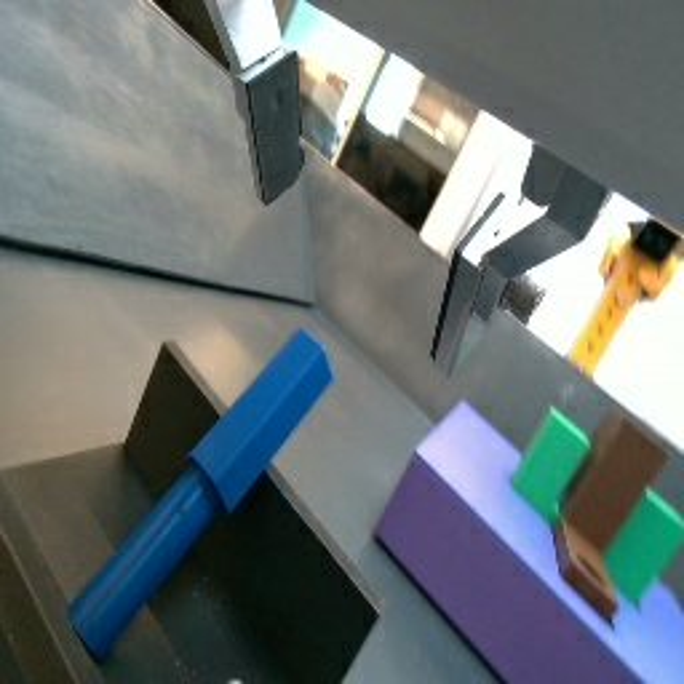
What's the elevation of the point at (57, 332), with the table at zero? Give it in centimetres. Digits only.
0.0
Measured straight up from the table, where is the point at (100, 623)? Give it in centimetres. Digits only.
2.1
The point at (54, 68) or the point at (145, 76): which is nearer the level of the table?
point at (54, 68)
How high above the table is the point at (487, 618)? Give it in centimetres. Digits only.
1.9
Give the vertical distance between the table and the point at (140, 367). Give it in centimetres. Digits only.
0.0
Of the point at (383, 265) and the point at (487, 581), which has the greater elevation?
point at (383, 265)
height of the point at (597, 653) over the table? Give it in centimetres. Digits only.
4.8
